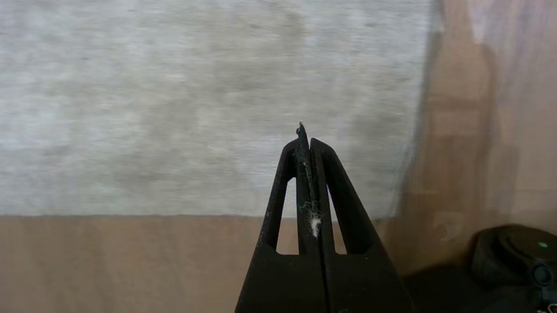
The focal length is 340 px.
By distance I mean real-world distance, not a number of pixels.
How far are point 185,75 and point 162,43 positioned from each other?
4.6cm

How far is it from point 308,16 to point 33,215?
0.530 metres

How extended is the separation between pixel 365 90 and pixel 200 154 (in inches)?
9.61

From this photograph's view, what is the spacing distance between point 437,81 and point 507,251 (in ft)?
0.830

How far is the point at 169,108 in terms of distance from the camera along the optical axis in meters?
0.466

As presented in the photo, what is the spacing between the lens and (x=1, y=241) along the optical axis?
0.573 meters

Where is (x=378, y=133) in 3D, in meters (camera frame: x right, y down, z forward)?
(0.135, -0.031, 0.468)

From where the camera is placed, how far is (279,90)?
453 millimetres

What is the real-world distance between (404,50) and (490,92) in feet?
0.453

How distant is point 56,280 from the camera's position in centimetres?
60.3

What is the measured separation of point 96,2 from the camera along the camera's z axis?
418mm

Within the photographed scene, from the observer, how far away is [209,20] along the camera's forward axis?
424mm

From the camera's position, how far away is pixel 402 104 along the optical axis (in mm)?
453

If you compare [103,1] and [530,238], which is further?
[530,238]

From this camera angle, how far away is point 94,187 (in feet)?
1.701

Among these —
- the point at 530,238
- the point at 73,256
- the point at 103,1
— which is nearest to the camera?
the point at 103,1

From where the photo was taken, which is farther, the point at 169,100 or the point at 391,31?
the point at 169,100

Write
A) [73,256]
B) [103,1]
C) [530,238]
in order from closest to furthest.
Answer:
1. [103,1]
2. [530,238]
3. [73,256]

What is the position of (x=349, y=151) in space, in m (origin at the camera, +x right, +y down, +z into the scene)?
(0.098, -0.007, 0.478)

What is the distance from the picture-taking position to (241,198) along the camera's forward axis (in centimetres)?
51.4

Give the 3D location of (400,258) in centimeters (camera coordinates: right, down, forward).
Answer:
(20.1, 16.9, 56.3)

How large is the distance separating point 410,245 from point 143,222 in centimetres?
43.6
